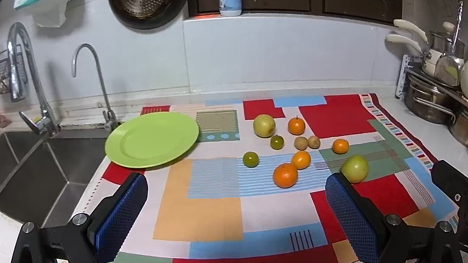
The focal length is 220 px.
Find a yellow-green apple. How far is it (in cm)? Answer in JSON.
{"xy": [263, 125], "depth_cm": 45.4}
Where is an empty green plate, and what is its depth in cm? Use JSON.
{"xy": [152, 138], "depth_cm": 47.2}
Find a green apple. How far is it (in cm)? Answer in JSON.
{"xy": [355, 168], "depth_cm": 31.5}
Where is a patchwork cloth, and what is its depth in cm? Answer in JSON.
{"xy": [203, 208], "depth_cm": 30.6}
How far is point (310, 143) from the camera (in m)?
0.422
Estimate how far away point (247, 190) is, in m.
0.339
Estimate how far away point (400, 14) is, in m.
0.578
